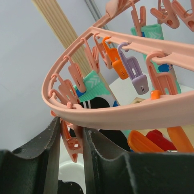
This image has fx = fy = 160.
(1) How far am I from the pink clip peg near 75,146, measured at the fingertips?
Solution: 25 millimeters.
